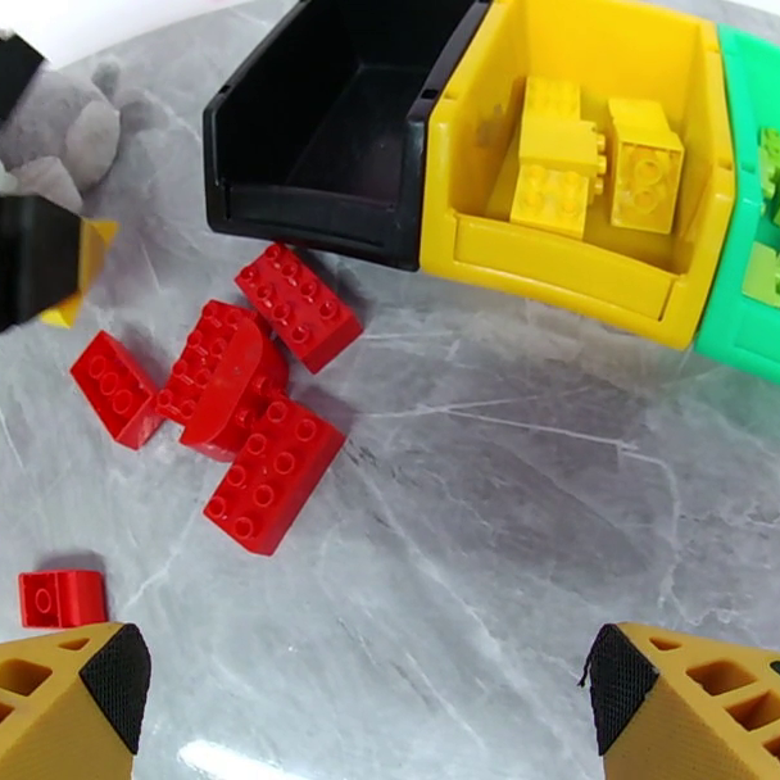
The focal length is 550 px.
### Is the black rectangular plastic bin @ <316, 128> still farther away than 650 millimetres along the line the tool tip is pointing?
no

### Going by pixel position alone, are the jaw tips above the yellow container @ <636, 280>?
no

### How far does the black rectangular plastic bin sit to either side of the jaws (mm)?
left by 31

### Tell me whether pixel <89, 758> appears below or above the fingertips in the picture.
below

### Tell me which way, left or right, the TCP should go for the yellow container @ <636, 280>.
right

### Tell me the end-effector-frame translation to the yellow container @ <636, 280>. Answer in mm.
right by 103; up by 38; forward by 127

